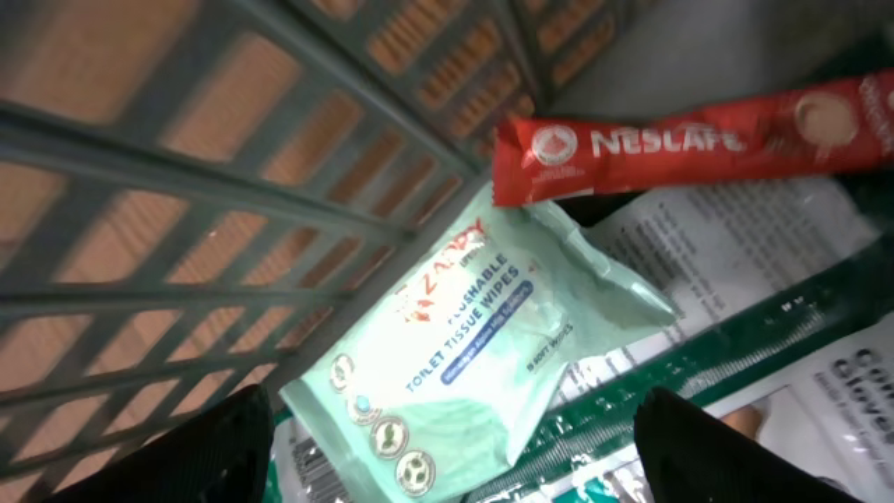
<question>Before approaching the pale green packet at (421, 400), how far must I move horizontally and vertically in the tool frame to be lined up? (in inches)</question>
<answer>Left by 0.4 inches, down by 1.6 inches</answer>
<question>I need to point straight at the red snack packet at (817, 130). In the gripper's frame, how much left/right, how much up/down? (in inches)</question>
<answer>Right by 4.5 inches, up by 1.8 inches</answer>
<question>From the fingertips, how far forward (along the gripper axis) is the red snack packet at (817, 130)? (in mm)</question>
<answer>Roughly 71 millimetres</answer>
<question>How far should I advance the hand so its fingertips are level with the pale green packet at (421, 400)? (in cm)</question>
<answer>Roughly 4.6 centimetres</answer>
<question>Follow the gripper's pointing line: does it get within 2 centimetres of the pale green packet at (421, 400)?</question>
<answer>No</answer>
